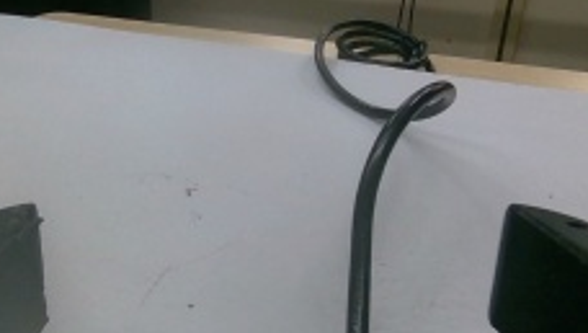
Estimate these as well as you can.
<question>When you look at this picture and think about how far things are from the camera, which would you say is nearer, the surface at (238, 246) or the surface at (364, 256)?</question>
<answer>surface at (364, 256)</answer>
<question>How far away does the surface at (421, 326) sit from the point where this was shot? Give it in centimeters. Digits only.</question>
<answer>21.3</answer>
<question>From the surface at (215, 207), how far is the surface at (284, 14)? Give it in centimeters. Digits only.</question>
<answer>145.6</answer>
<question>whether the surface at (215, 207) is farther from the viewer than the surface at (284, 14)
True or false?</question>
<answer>False.</answer>
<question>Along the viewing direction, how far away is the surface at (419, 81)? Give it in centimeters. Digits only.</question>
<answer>42.5</answer>
